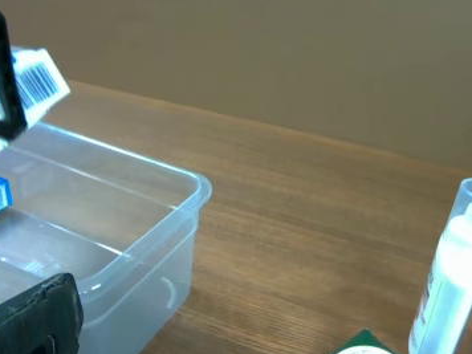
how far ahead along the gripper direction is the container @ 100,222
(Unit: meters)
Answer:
Around 0.237 m
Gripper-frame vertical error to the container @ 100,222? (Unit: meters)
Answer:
Down 0.150 m
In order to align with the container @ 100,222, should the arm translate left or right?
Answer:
Left
